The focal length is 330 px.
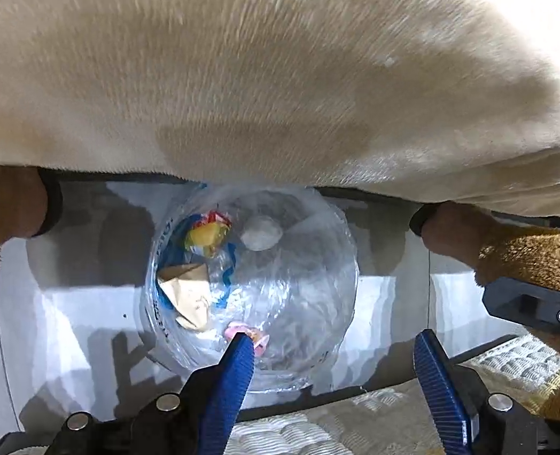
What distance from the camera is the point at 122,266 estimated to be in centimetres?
42.8

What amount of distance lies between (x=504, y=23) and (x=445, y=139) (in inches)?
2.53

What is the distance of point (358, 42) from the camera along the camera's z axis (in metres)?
0.078

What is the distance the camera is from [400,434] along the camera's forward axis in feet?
0.994

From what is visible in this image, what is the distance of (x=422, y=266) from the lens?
24.12 inches

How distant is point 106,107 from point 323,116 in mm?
77

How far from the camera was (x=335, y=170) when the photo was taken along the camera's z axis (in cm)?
15.9

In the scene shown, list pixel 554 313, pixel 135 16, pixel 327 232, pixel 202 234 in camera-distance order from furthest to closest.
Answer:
1. pixel 202 234
2. pixel 327 232
3. pixel 554 313
4. pixel 135 16

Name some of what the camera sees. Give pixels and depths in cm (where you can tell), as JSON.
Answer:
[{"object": "pink carton", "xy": [262, 344], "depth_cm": 43.4}, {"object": "yellow wrapper", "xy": [207, 234], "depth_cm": 45.3}, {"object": "clear plastic trash bag", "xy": [302, 285]}, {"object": "cream plush blanket", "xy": [254, 51], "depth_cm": 8.0}, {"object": "white wad", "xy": [260, 232], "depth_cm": 47.0}, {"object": "tan paper scrap", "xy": [187, 293], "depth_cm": 41.7}]

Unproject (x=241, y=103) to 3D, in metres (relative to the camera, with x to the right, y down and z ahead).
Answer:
(-0.014, -0.041, 0.105)

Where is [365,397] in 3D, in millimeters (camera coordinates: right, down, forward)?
(117, 244, 417)

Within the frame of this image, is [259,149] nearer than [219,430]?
No

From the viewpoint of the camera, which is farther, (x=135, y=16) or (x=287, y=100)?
(x=287, y=100)

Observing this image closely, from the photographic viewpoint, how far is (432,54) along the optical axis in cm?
8.0

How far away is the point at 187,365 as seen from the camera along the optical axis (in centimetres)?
31.8

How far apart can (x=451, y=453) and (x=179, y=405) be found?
0.239 feet

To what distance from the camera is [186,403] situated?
0.256ft

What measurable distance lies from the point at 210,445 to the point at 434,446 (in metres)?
0.313
